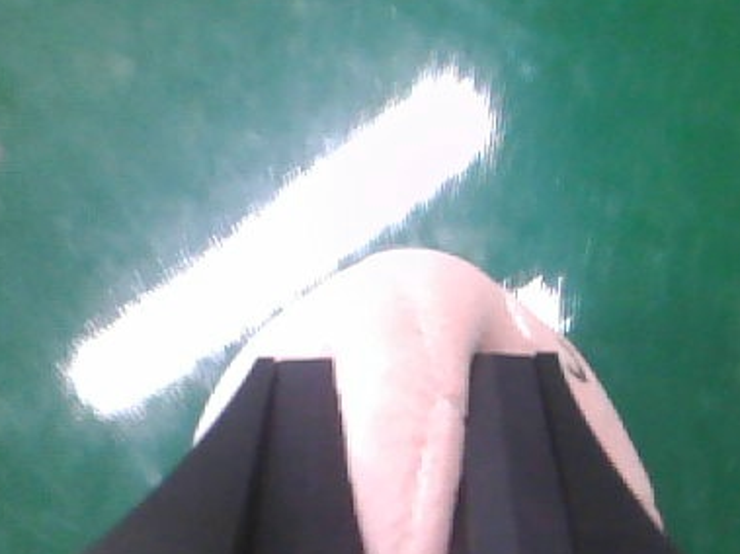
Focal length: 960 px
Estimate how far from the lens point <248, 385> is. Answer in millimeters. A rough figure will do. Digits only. 106
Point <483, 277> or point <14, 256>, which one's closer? point <483, 277>
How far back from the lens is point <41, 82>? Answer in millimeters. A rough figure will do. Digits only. 242
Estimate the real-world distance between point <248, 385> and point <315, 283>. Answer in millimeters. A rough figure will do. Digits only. 110
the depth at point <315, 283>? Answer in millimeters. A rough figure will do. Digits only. 215
